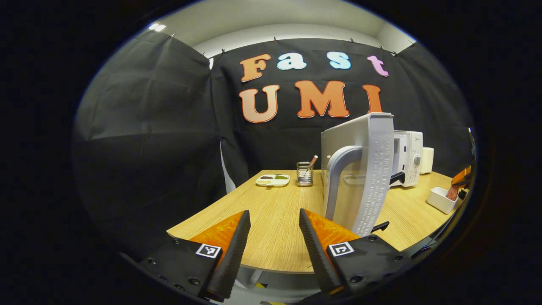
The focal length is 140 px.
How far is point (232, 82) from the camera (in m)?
0.966
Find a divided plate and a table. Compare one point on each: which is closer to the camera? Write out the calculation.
Divided plate: at (273, 180), depth ≈ 66.7 cm
Table: at (271, 212), depth ≈ 37.3 cm
Compare the depths: 37.3 < 66.7
Closer: table
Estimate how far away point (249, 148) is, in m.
1.067
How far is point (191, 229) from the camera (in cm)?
24.6
